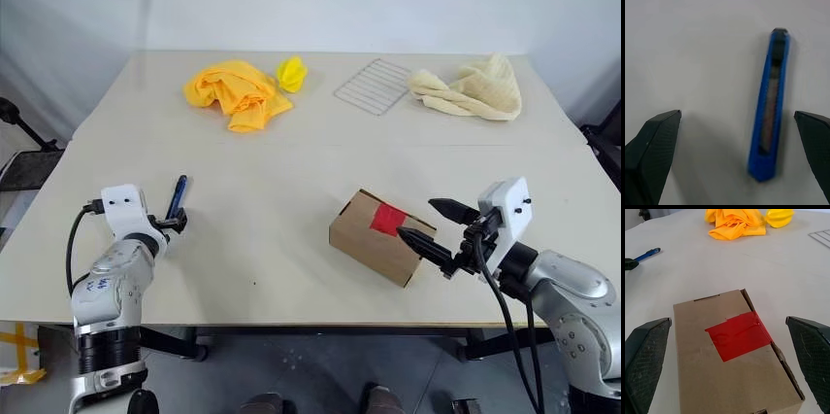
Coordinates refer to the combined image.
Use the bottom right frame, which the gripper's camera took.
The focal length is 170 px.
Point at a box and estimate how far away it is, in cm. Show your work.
Position in the image: (733, 349)
Edges: (677, 357), (780, 350)
Size in the image = √((780 - 677)² + (357 - 350)²) = 103 px
Actual size ≈ 9.1 cm
Depth = focal length · actual size / size in the image = 170 · 9.1 / 103 = 15.0 cm
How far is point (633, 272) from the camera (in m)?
0.408
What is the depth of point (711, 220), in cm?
56.7
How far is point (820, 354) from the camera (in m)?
0.069
